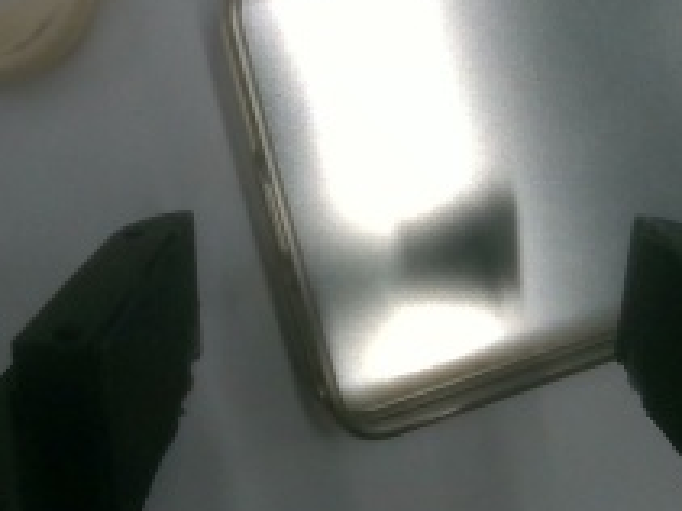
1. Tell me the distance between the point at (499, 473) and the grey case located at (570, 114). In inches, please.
roughly 2.7in
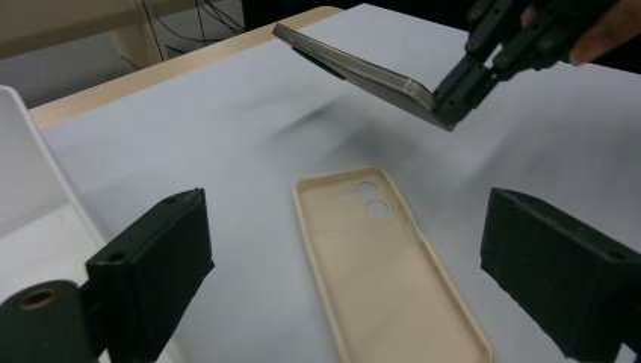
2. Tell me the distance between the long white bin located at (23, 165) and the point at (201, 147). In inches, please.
roughly 5.1in
